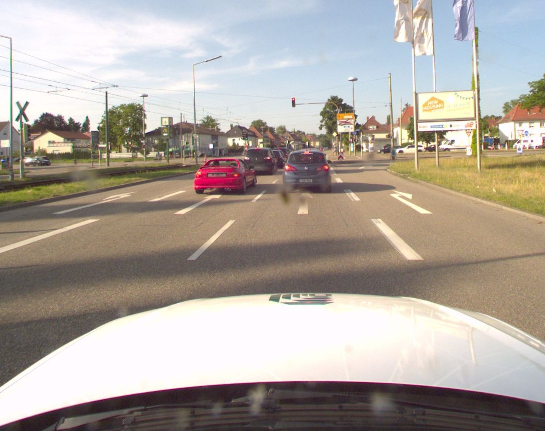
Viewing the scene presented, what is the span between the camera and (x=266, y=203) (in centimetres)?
1081

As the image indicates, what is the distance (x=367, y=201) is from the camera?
35.4ft

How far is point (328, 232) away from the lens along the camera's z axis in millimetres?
7013

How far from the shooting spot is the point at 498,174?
17.8 m

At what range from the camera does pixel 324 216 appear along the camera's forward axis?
865 cm

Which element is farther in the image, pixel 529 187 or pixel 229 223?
pixel 529 187

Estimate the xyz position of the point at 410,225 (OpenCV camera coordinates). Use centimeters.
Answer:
(268, 19, 742)

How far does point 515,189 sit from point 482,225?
5.49m

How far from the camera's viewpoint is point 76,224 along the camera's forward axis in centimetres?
836

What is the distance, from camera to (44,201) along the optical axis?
11873 mm

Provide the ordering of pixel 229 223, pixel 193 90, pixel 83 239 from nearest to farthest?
pixel 83 239, pixel 229 223, pixel 193 90

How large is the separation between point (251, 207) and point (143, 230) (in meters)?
3.21

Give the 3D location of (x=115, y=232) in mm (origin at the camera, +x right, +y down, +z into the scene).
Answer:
(-2871, 272, 7441)

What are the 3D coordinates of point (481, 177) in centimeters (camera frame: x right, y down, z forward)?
(948, -167, 1677)

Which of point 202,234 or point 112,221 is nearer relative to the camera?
point 202,234

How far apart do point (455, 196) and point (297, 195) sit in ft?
16.1

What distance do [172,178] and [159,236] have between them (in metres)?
14.6

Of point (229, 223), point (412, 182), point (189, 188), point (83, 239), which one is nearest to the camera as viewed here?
point (83, 239)

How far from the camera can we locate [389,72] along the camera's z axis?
41.3m

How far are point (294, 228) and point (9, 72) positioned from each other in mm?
22904

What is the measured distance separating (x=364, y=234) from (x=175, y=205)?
19.3 feet

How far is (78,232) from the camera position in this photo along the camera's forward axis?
7.49m

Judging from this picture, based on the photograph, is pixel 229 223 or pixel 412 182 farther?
pixel 412 182
